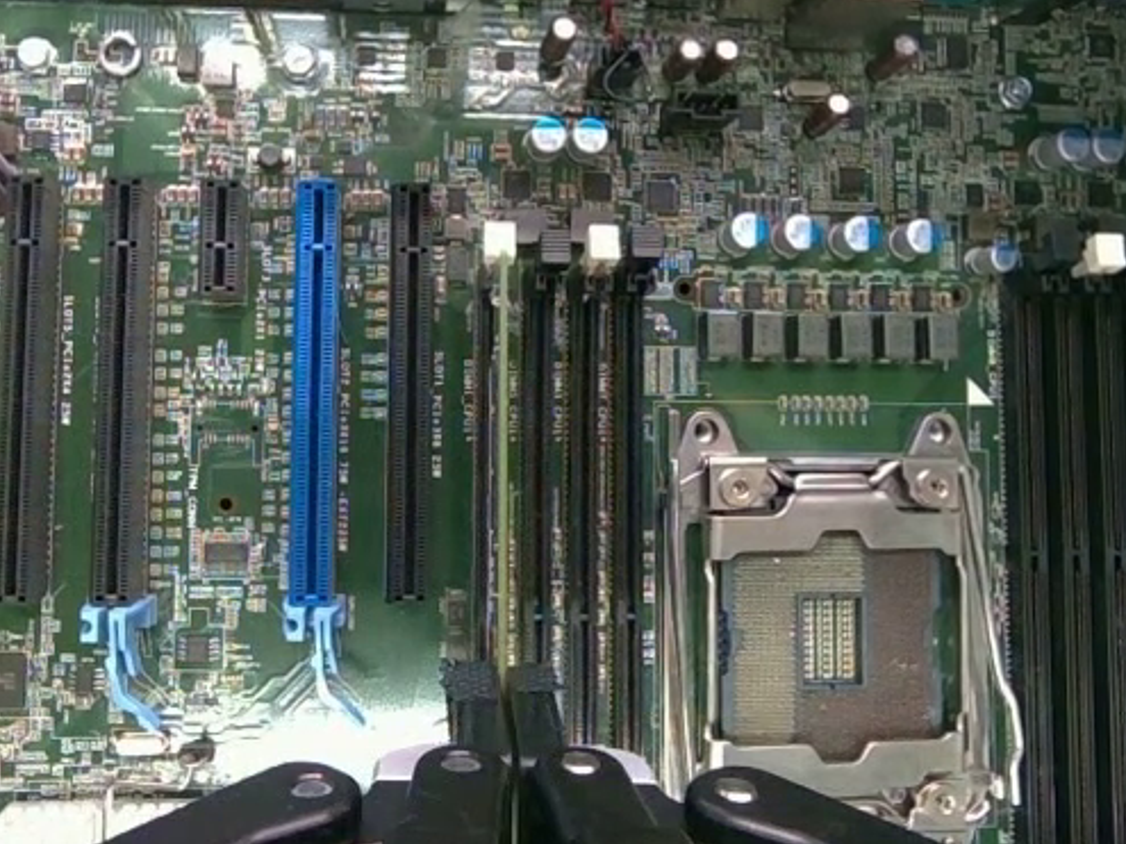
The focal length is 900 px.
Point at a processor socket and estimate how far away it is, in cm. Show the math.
Position in the image: (835, 610)
Edges: (663, 625), (992, 628)
Apparent span = √((992 - 663)² + (628 - 625)²) = 329 px
Physical span ≈ 7.7 cm
Depth = focal length · physical span / apparent span = 900 · 7.7 / 329 = 21.1 cm
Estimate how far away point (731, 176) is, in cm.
21.0
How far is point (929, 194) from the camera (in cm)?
21.3
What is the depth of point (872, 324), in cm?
20.6
